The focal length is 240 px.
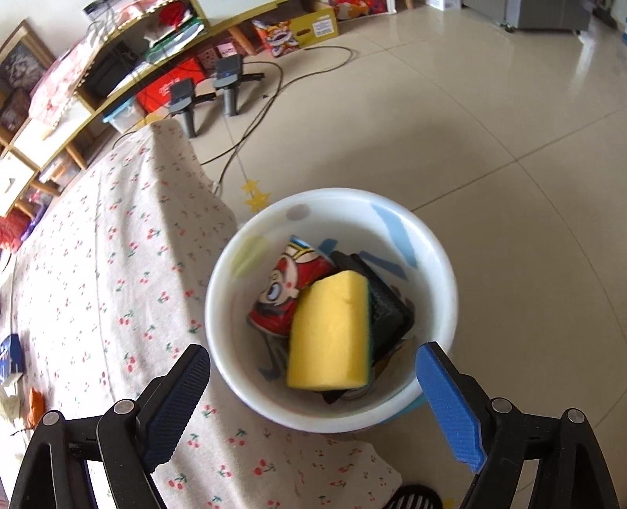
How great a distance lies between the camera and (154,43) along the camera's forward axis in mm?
689

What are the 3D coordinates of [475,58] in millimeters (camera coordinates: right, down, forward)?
(601, -761, 722)

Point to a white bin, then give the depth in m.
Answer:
(431, 251), 0.203 m

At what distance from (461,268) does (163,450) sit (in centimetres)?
55.1

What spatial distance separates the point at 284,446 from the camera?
0.204 meters

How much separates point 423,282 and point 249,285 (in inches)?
6.21

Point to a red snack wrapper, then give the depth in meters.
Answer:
[286, 290], 0.241 meters

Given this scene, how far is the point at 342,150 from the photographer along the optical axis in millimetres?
647

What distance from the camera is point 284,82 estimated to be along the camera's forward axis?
0.804 metres

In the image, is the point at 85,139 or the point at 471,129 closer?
the point at 471,129

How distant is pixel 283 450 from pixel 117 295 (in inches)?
8.62

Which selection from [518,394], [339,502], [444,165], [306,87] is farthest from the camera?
[306,87]

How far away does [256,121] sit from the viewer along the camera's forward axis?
2.461 feet

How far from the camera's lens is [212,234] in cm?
33.7

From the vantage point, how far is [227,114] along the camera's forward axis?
77.4 cm

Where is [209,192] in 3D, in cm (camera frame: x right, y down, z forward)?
(-17.3, -11.6, 43.5)

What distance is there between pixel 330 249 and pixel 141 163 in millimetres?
273

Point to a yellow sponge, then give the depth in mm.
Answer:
[329,333], 207 mm

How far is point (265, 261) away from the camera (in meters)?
0.265

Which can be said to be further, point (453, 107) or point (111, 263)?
point (453, 107)
